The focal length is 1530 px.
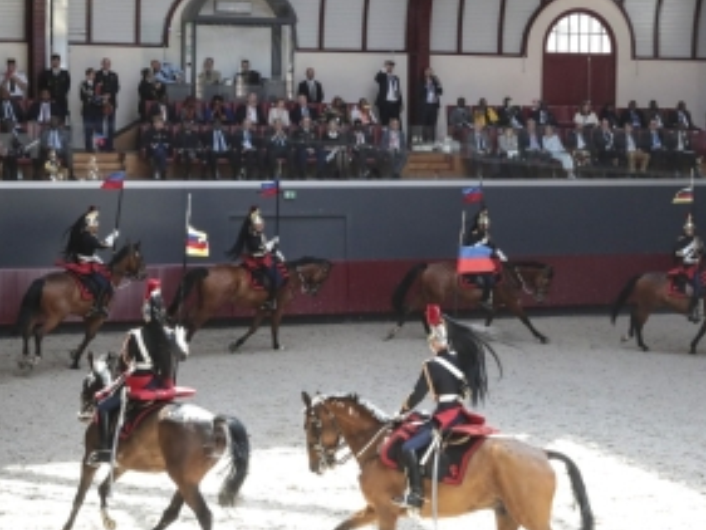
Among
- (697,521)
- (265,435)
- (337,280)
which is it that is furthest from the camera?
(337,280)

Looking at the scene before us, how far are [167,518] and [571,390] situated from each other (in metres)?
8.14

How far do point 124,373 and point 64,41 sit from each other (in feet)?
78.9

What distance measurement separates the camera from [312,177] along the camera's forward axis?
2548 cm

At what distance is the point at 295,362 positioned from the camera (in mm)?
20944

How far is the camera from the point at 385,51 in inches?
1484

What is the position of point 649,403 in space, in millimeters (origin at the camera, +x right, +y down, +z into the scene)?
(3507, 1642, 18008)

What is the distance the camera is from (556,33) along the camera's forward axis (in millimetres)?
39415

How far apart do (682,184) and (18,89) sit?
46.7 feet

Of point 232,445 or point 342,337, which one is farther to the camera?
point 342,337

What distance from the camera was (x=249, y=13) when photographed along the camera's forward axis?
36321mm

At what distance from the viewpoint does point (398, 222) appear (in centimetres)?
2550

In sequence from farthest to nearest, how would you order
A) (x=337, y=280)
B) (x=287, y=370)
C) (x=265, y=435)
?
(x=337, y=280) → (x=287, y=370) → (x=265, y=435)

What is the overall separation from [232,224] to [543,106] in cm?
1366

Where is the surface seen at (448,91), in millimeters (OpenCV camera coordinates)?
(2398, -4368, 38436)

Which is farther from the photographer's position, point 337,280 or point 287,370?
point 337,280

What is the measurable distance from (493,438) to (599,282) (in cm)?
1641

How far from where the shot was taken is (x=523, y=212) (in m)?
26.1

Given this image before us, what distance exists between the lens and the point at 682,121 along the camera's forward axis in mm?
36617

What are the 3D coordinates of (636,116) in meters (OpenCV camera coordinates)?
(6.78, -3.54, 36.16)

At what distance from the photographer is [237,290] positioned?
21.9m

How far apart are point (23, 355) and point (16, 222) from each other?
3.88m

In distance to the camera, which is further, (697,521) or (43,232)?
(43,232)
